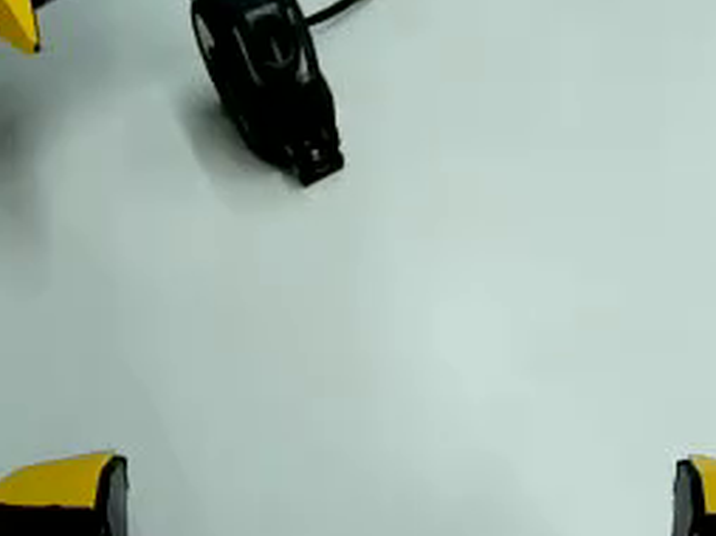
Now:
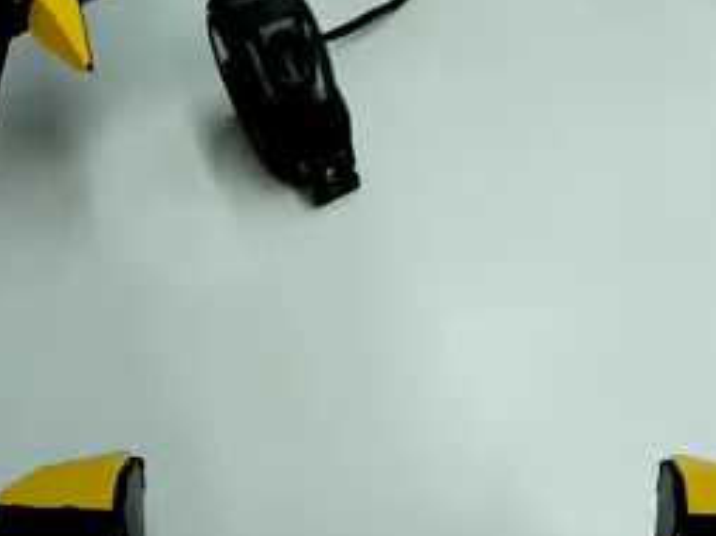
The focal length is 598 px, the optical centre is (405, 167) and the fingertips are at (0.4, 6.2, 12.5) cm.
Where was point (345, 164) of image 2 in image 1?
[330, 145]
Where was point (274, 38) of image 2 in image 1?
[259, 23]
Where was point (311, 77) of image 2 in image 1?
[295, 61]
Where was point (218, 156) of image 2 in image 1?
[202, 142]
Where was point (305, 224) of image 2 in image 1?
[290, 206]
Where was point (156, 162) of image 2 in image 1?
[140, 149]
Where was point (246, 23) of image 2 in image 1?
[231, 10]
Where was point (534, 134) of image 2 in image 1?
[512, 114]
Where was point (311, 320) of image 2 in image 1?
[300, 300]
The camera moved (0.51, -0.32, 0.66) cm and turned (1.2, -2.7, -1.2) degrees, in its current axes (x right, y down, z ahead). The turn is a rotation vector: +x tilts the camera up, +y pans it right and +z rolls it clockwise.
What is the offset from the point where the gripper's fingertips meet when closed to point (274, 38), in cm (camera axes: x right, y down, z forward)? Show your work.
In image 1: (259, 23)
Lens distortion: too large to triangulate
Depth by eye ≈ 25.5 cm
Right of the camera ≈ -5.8 cm
Down from the camera ≈ -5.7 cm
From the fingertips = (right, down, depth) − fingertips = (-5.8, -5.7, 25.5) − (0.4, 6.2, 12.5) = (-6.2, -11.9, 13.0) cm
Between the fingers? no
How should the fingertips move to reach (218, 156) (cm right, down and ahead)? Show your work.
In image 1: (202, 142)
Lens distortion: too large to triangulate
Depth by eye ≈ 31.0 cm
Right of the camera ≈ -10.0 cm
Down from the camera ≈ -0.6 cm
From the fingertips = (right, down, depth) − fingertips = (-10.0, -0.6, 31.0) − (0.4, 6.2, 12.5) = (-10.4, -6.8, 18.5) cm
Between the fingers? no
